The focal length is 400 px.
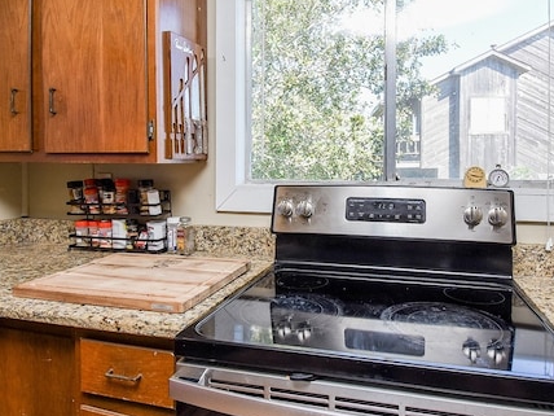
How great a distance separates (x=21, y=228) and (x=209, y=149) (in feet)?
3.09

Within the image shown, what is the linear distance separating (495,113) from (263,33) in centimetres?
93

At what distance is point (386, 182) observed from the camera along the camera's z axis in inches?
57.1

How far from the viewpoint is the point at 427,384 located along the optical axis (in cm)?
69

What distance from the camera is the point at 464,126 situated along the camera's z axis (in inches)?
53.8

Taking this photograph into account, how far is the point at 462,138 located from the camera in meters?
1.37

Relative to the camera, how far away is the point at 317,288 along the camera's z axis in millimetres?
1194

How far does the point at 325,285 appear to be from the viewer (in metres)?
1.22

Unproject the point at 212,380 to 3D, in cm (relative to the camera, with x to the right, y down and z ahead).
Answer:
(-12, 33, 82)

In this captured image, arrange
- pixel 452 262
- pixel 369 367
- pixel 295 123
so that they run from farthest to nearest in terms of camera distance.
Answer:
pixel 295 123
pixel 452 262
pixel 369 367

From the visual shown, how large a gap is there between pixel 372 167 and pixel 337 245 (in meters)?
0.34

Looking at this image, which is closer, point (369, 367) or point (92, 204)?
point (369, 367)

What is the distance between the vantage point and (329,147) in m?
1.53

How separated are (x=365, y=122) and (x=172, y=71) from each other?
0.70 m

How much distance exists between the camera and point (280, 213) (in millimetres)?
1365

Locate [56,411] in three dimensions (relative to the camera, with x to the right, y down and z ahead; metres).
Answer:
(-0.54, 0.50, 1.09)

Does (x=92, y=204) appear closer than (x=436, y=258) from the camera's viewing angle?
No

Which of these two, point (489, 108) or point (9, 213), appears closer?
point (489, 108)

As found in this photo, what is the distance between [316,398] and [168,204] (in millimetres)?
1095

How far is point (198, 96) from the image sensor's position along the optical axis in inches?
58.3

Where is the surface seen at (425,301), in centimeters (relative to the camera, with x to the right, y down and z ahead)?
(40, 25, 106)

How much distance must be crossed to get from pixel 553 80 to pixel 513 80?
12cm

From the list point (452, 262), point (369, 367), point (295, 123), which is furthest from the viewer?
point (295, 123)
